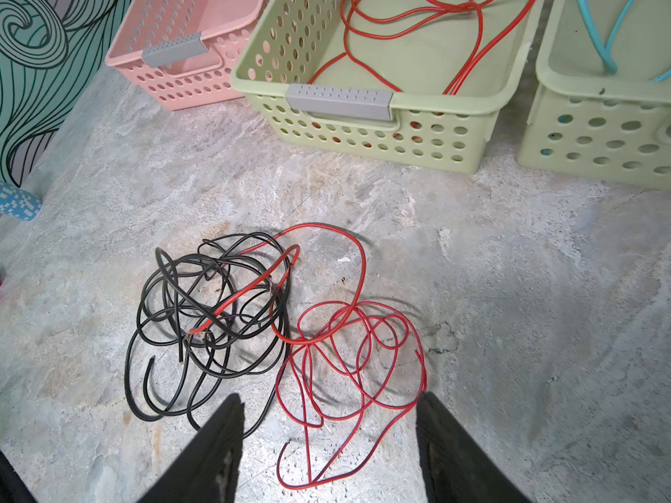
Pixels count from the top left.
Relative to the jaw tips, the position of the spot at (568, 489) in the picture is lower.
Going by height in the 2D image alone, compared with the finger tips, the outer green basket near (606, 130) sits higher.
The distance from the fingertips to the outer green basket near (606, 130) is 8.0 in.
